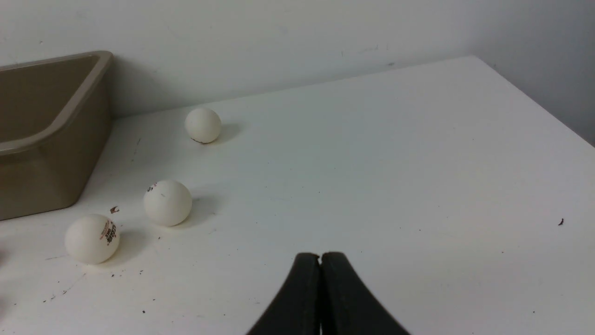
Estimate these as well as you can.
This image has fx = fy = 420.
(1) From the camera's view, which of the two is not the rightmost: the table tennis ball at pixel 91,238 or the plain off-white ball at pixel 203,121?
1) the table tennis ball
2) the plain off-white ball
Solution: 1) the table tennis ball
(2) Packing a shelf left to right in the order shown in the photo, does the table tennis ball at pixel 91,238 go in after or before the plain off-white ball at pixel 203,121?
1) before
2) after
Solution: 1) before
